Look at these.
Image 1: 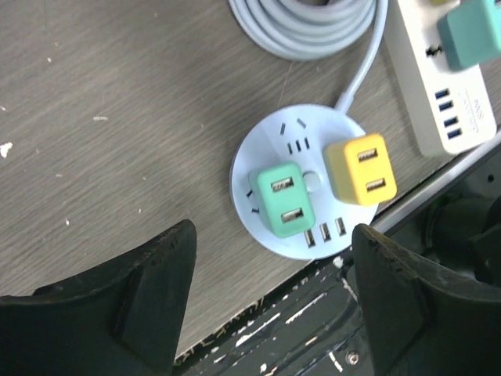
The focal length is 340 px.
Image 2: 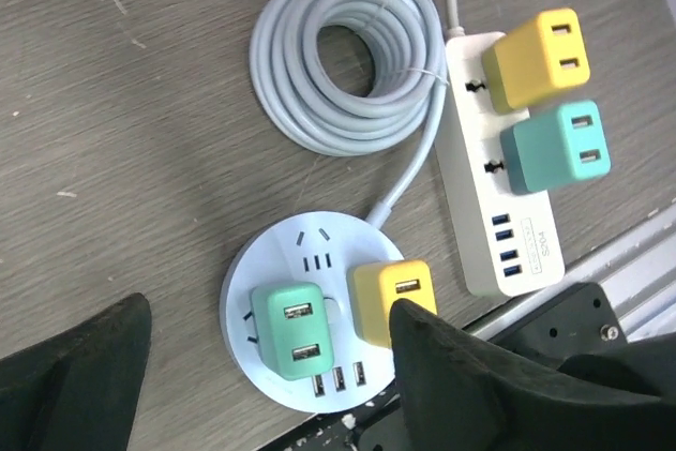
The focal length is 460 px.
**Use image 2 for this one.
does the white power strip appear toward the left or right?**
right

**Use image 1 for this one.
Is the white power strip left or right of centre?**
right

